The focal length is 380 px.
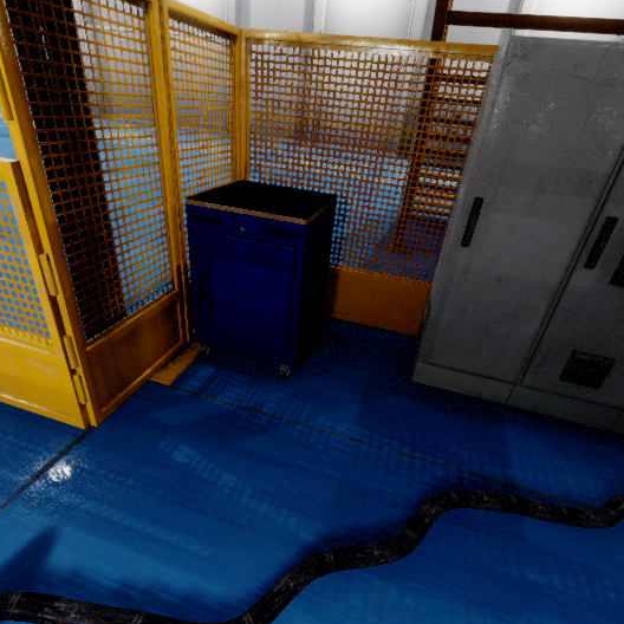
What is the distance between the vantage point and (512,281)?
2.39 meters

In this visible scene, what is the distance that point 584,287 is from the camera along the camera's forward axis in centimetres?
228

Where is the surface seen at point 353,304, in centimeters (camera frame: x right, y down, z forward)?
(40, -7, 364)

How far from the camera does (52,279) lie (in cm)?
180

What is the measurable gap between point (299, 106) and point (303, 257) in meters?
18.3

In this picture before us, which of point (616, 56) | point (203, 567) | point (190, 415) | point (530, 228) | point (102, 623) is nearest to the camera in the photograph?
point (102, 623)

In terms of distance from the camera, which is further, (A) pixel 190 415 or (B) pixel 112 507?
(A) pixel 190 415

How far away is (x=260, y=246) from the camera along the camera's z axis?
238 cm

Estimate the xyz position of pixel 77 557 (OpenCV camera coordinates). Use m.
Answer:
(-1.03, 1.08, 1.64)

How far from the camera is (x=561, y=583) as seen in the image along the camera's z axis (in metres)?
1.73

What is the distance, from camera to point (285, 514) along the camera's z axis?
1.90 meters

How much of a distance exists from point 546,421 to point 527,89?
2142 mm

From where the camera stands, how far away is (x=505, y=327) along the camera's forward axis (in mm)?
2532

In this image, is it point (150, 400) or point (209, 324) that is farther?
point (209, 324)

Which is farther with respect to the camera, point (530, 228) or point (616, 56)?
point (530, 228)

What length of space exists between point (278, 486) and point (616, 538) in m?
1.79

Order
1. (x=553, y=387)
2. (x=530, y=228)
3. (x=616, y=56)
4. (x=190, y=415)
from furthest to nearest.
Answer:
(x=553, y=387) → (x=190, y=415) → (x=530, y=228) → (x=616, y=56)

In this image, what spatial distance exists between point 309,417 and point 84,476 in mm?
1307

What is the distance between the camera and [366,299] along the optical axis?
3577mm

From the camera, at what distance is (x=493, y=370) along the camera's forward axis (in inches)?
106

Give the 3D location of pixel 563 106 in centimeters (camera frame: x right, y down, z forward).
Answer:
(128, -104, 195)

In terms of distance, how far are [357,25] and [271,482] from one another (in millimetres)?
19155

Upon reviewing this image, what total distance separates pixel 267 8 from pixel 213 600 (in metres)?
21.0
